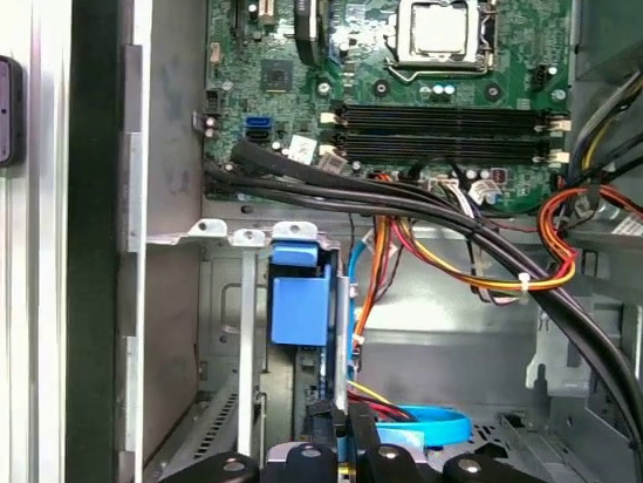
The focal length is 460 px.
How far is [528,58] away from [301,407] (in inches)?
10.70

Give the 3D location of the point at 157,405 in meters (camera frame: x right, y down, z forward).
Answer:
(-0.088, 0.087, 0.246)

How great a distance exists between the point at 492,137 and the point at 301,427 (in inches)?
8.96

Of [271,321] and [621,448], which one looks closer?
[271,321]

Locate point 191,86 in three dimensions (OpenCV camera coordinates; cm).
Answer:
(-8.3, -9.9, 29.2)

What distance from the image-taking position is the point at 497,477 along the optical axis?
102 millimetres

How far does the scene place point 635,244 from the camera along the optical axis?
0.767 ft

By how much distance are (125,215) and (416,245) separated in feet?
0.50

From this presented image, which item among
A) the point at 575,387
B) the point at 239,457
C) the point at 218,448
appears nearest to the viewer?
the point at 239,457

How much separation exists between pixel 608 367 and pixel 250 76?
27.0 centimetres

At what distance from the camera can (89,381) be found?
0.17 m

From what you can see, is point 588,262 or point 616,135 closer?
point 588,262

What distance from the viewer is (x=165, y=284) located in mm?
265

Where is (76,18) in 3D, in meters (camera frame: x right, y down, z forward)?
(-0.087, -0.080, 0.161)

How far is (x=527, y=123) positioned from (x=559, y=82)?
0.124 feet

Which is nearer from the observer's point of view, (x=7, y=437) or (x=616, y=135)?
(x=616, y=135)

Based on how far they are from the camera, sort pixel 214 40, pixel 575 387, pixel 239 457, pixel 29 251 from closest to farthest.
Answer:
pixel 239 457 < pixel 575 387 < pixel 214 40 < pixel 29 251

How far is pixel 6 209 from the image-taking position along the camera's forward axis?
34.4 centimetres

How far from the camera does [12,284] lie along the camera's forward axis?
347 mm

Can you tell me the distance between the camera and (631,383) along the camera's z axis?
0.681ft

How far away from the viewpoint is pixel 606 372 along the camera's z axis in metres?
0.22

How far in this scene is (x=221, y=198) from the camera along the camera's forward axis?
1.068ft

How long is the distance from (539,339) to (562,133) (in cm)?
13.5
